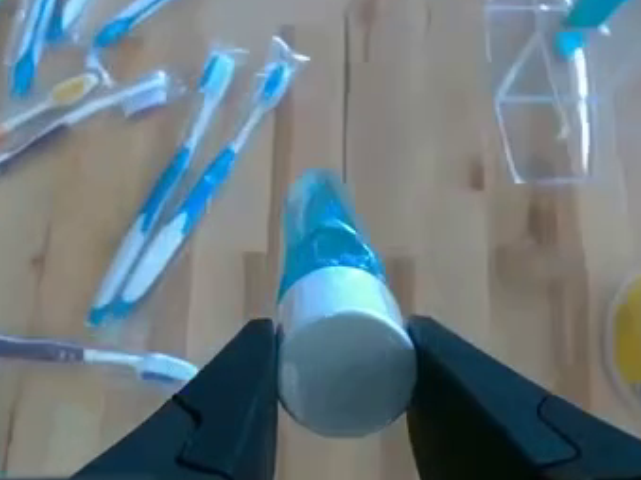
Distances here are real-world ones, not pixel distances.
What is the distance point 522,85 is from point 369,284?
13.37 inches

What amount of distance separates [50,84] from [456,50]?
0.266 m

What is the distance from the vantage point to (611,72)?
0.412 metres

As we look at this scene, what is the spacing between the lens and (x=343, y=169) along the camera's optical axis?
386 mm

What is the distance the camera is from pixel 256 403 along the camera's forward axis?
72 millimetres

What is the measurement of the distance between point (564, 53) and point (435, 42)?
8.5 centimetres

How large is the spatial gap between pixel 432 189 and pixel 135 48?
0.699ft

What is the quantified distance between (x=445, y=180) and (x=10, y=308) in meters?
0.273

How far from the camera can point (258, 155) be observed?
0.385 metres

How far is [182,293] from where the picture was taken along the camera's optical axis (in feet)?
1.178

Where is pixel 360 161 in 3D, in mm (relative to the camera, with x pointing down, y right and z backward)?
(-49, 24, -388)

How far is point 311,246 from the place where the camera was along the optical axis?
130 mm

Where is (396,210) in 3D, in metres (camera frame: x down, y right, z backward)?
(-0.018, 0.046, -0.380)

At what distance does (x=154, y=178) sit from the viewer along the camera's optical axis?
37.6 cm

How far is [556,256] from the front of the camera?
14.88 inches

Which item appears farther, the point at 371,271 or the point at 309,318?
the point at 371,271

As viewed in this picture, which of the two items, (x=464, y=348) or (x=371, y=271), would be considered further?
(x=371, y=271)

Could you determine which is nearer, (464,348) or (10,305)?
(464,348)

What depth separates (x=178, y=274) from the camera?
0.362 metres

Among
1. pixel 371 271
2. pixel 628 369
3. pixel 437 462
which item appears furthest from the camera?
pixel 628 369

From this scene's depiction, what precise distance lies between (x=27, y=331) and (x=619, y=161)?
37.6 cm

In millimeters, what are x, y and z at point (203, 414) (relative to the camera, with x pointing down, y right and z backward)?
(20, -13, -68)

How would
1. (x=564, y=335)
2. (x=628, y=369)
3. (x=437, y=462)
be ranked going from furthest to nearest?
(x=564, y=335), (x=628, y=369), (x=437, y=462)
